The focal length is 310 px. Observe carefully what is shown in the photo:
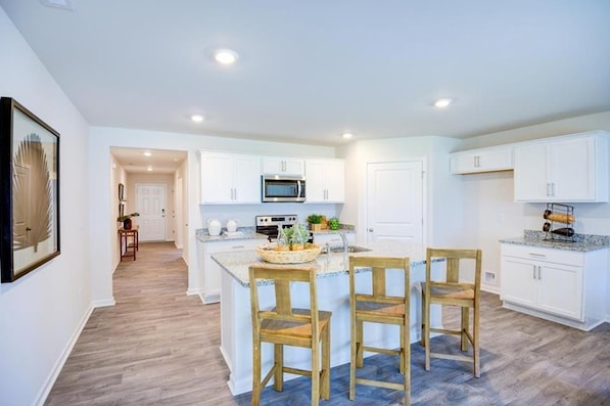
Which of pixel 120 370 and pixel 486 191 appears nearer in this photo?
pixel 120 370

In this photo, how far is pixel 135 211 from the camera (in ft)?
33.7

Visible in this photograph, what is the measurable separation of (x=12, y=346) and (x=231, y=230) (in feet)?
10.0

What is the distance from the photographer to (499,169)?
4.40 m

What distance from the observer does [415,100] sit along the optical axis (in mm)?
3177

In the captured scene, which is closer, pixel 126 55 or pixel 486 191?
pixel 126 55

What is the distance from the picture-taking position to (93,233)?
4.17 metres

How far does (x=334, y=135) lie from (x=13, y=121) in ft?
12.5

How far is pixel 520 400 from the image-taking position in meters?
2.24

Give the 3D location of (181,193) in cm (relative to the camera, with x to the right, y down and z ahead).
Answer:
(-295, -22, 730)

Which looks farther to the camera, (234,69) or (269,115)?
(269,115)

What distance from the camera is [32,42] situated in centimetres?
195

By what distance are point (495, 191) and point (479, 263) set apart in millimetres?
2817

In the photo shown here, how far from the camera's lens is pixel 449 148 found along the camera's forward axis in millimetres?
5025

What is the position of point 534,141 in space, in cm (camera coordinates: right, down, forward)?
(293, -78, 397)

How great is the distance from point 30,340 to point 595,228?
18.4 feet

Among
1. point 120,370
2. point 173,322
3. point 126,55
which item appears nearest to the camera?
point 126,55

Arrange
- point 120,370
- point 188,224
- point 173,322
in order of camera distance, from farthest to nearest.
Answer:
1. point 188,224
2. point 173,322
3. point 120,370

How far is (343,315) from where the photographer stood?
273cm

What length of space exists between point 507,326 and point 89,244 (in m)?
5.26

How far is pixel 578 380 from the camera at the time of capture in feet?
8.18

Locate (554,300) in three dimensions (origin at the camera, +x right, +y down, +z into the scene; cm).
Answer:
(287, 112, 361)

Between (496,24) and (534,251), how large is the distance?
120 inches
